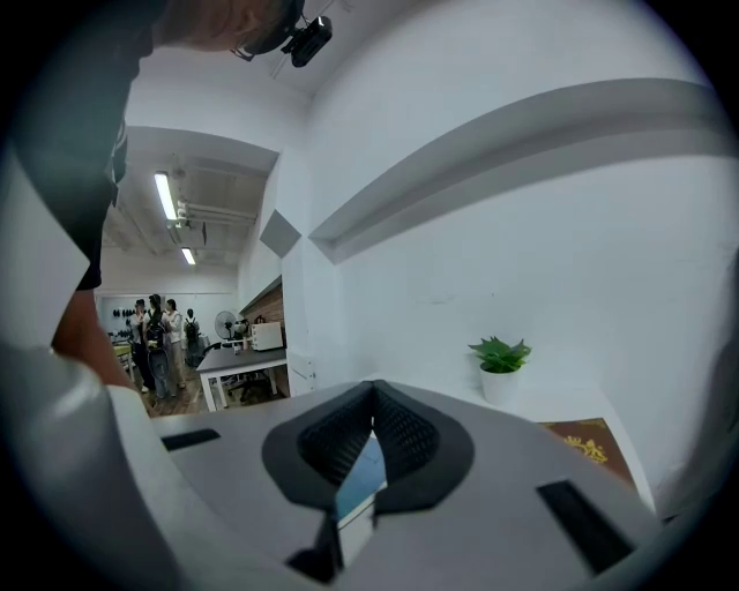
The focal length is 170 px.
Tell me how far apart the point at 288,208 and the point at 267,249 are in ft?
3.815

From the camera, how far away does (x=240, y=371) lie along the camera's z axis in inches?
40.88

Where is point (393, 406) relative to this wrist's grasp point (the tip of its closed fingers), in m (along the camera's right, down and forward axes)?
(0.019, 0.010, -0.017)

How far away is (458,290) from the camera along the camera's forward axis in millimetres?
505

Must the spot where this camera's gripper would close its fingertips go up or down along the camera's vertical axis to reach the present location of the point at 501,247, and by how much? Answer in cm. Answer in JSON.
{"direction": "up", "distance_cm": 18.8}

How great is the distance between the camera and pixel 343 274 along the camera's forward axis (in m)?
0.915

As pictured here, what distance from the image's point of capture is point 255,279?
2.195 metres

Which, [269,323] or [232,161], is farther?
[269,323]

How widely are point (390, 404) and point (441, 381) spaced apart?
0.552 metres

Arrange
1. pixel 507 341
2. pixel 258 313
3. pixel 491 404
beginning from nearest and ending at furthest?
pixel 491 404
pixel 507 341
pixel 258 313

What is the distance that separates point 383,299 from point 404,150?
540 mm

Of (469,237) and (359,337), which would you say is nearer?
(469,237)

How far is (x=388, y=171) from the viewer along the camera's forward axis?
0.494m

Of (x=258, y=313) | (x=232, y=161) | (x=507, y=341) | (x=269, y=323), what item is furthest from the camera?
(x=258, y=313)

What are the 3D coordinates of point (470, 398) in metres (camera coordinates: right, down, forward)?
(0.276, 0.290, 0.413)

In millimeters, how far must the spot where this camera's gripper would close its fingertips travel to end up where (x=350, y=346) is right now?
815

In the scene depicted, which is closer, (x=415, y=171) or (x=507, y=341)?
(x=507, y=341)

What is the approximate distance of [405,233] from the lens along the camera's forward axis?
635 millimetres

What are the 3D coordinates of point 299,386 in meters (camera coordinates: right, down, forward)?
(-0.417, 0.514, 0.886)

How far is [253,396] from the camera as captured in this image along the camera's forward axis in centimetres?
192.3

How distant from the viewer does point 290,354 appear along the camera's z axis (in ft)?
3.194

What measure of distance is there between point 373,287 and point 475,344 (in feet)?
1.504

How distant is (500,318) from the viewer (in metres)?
0.419

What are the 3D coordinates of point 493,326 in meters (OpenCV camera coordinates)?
(0.342, 0.085, 0.433)

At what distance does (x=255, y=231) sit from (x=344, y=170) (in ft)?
8.270

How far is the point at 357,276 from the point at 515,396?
75.2cm

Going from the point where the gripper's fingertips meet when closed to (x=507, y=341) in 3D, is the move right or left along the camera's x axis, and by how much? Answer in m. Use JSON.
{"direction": "right", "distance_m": 0.378}
